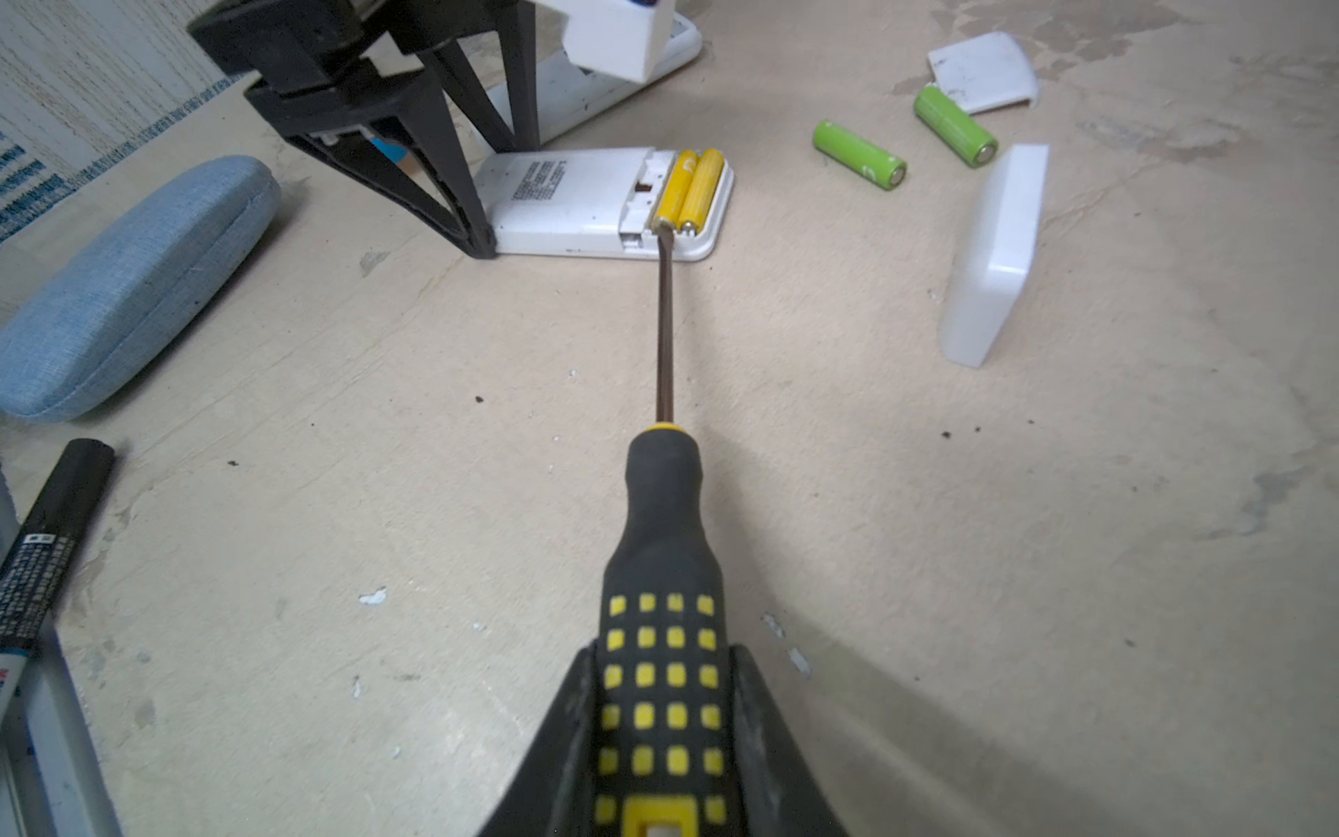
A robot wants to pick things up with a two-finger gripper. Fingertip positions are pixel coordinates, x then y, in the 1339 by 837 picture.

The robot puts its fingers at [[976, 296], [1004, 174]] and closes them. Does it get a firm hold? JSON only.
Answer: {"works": false, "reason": "finger_hits_object"}

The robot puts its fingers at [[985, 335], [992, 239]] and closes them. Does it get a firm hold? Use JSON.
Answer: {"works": false, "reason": "too_narrow"}

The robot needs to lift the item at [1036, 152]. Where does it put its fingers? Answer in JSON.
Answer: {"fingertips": [[915, 273], [1047, 294]]}

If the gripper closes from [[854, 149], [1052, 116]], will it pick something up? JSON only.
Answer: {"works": false, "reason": "blocked"}

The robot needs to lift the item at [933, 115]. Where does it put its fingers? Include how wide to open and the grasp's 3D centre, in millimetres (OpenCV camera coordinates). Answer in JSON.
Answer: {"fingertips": [[912, 147], [985, 119]], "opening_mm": 31, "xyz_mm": [117, -107, 192]}

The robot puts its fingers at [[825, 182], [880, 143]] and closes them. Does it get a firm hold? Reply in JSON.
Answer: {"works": true}

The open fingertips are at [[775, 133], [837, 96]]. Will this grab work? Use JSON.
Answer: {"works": false, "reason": "misses"}

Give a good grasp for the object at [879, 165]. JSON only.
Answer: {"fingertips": [[824, 186], [886, 142]]}

